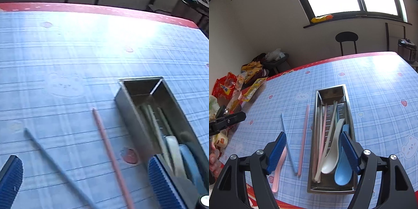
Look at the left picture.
Q1. Can you tell how much farther the camera is from the surface at (197, 59) than from the surface at (43, 68)?
Options: 38.4 centimetres | 5.2 centimetres | 19.7 centimetres | 10.2 centimetres
A1. 19.7 centimetres

Q2. Out of the surface at (182, 7) and the surface at (14, 97), which one is the farther away?
Options: the surface at (182, 7) | the surface at (14, 97)
A2. the surface at (182, 7)

Q3. Compare the depth of the surface at (187, 194) and the surface at (52, 157). Which is farther?
Options: the surface at (187, 194) | the surface at (52, 157)
A3. the surface at (52, 157)

Q4. The surface at (166, 101) is how far from the camera?
Options: 36.6 centimetres | 22.9 centimetres
A4. 36.6 centimetres

Q5. I want to know how far the surface at (43, 68) is from the surface at (187, 194).
Options: 15.5 centimetres | 31.9 centimetres | 7.5 centimetres
A5. 31.9 centimetres

